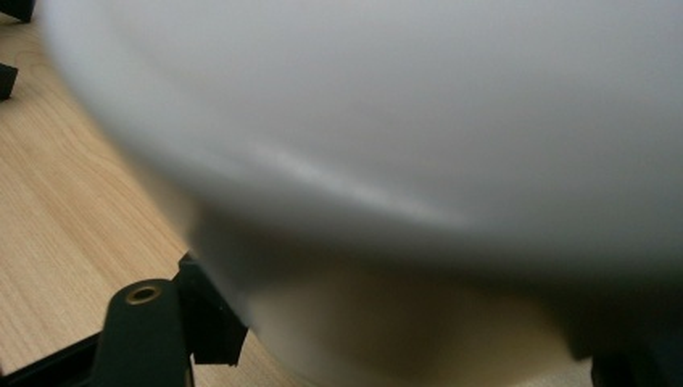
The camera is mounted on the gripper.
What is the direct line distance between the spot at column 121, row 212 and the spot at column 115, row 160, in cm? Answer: 3.5
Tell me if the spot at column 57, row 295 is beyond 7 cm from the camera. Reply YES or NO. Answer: YES.
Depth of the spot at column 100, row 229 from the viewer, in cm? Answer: 15.9
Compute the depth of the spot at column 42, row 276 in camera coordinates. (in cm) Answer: 14.6
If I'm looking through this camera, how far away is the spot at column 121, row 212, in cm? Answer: 16.5
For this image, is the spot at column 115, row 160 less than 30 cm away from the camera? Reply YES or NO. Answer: YES.
